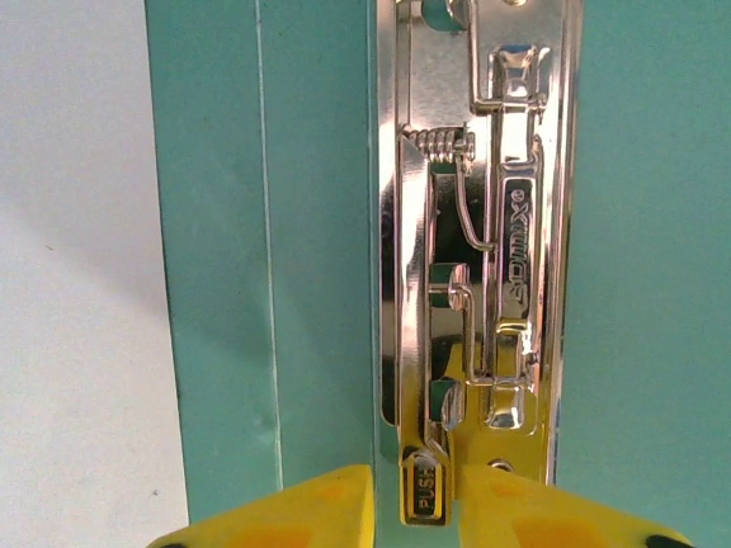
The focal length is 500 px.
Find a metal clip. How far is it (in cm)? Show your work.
Position in the image: (477, 72)
Edge pixels: (381, 262), (565, 262)
Apparent span = 565 - 381 = 184 px
True span: about 3.3 cm
Depth = focal length * true span / apparent span = 500 * 3.3 / 184 = 9.0 cm
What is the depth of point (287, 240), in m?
0.094
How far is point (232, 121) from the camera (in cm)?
9.1
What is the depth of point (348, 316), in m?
0.096
